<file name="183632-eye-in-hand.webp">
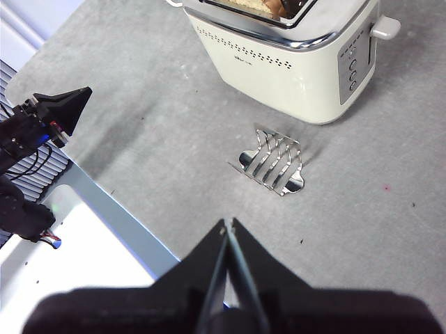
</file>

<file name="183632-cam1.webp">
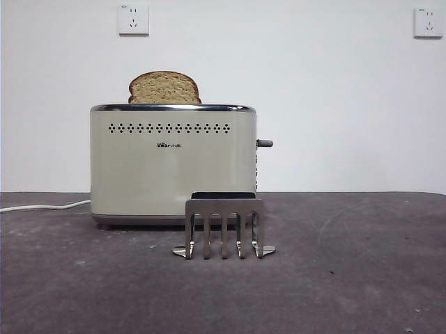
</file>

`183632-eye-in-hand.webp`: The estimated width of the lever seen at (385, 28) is 2.7 cm.
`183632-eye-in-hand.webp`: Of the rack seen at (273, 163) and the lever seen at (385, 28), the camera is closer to the lever.
